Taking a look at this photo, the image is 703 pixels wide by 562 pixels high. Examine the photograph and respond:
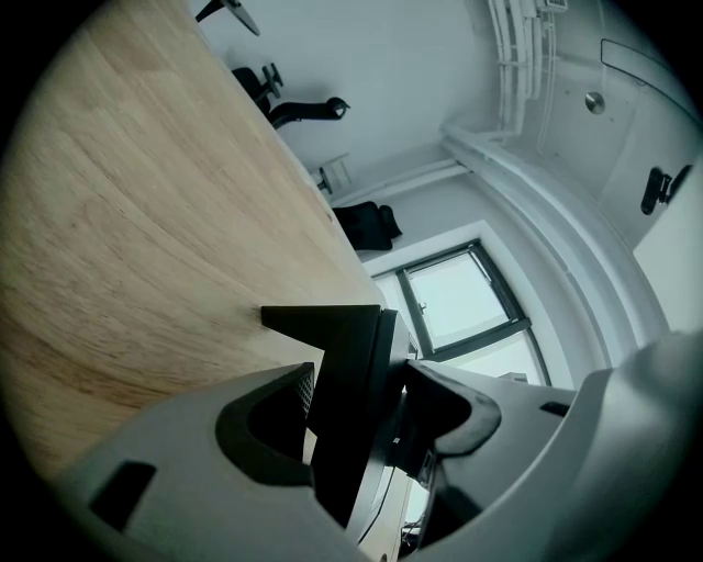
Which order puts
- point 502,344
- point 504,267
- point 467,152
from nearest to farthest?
point 502,344 < point 504,267 < point 467,152

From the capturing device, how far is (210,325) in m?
0.08

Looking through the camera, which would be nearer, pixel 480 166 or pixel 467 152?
pixel 480 166

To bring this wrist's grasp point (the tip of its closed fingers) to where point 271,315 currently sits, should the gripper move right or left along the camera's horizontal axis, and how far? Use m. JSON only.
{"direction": "left", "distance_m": 0.072}

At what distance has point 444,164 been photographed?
1.48 m

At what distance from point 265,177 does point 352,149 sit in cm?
190.8

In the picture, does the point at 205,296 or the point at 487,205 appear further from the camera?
the point at 487,205

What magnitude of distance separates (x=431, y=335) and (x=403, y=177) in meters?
1.62

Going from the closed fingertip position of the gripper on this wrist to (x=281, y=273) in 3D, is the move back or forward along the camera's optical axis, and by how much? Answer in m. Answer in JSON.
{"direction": "forward", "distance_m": 0.054}

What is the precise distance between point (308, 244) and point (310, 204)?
0.386 ft

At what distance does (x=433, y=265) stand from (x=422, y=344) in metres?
0.80

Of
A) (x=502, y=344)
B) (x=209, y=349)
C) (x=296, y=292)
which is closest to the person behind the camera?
(x=209, y=349)

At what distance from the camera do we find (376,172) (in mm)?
1835

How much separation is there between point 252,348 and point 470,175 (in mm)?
2290

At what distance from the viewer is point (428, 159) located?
173.9cm

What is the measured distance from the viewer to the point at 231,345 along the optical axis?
0.09 m

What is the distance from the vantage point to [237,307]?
10.3cm

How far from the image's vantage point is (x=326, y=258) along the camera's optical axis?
29.9 cm

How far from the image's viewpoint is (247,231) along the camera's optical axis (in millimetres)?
133

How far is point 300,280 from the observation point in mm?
194

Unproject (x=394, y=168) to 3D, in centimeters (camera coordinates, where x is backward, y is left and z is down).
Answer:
(-181.1, -48.4, -139.9)

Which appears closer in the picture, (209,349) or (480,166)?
(209,349)

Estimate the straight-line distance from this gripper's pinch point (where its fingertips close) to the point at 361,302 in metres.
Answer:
0.31

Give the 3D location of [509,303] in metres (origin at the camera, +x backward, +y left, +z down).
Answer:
(-1.120, -1.312, 0.197)

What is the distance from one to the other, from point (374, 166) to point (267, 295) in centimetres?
215.9

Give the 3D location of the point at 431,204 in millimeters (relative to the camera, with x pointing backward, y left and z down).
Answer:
(-1583, -795, -806)

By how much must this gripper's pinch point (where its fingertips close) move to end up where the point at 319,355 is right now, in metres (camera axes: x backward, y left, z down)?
(-0.065, 0.049, 0.030)
